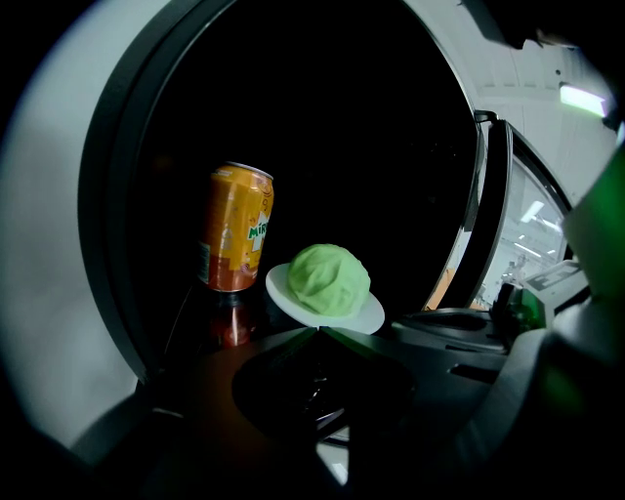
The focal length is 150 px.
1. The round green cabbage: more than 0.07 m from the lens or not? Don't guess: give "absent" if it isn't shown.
Yes.
